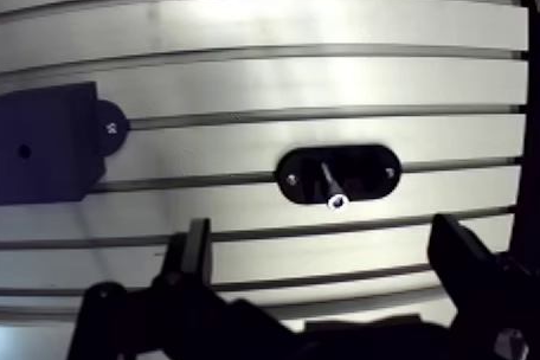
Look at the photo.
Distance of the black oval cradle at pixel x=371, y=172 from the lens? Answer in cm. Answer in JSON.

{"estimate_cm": 34.3}

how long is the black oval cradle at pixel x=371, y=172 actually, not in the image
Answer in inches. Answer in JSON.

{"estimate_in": 4.1}

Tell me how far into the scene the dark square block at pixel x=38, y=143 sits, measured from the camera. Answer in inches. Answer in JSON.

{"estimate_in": 11.0}

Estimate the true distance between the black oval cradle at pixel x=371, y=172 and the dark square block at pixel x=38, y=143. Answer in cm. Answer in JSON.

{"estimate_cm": 24.3}

